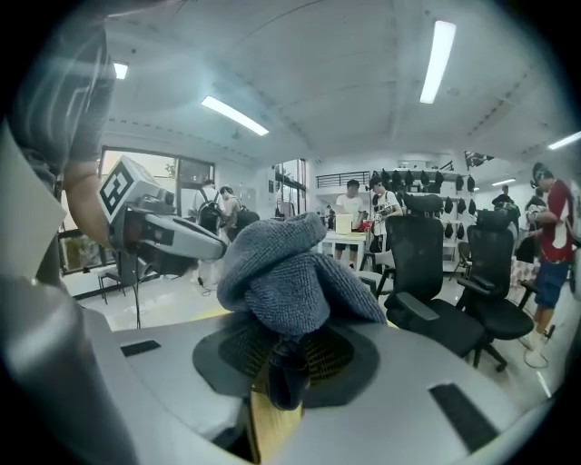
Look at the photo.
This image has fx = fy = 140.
### How much greater is the camera distance to the point at (273, 146) than to the point at (356, 211)?
a: 1.63 m
b: 0.47 m
c: 0.87 m
c

### Quick check: how far is the point at (388, 257) from the point at (218, 150)?
a: 4.09 m
b: 2.17 m
a

### Is the point at (388, 257) farther from the camera than the point at (202, 165), or is it the other way around?
a: the point at (388, 257)
b: the point at (202, 165)
b

### Compared with the point at (332, 113), is the point at (308, 122) closer to the camera?
a: Yes
b: No
b

### Tell me the distance between the camera and the point at (218, 150).
a: 1.53 m
b: 5.62 m
c: 10.75 m
d: 2.93 m
d

### The point at (273, 146) to the point at (332, 113), how far?
a: 1.60 m
b: 5.32 m
c: 3.56 m
d: 2.39 m
a

### Give me the direct distance from the point at (356, 211) to the point at (202, 165).
a: 3.67 m
b: 0.74 m
c: 2.15 m
d: 1.26 m
a

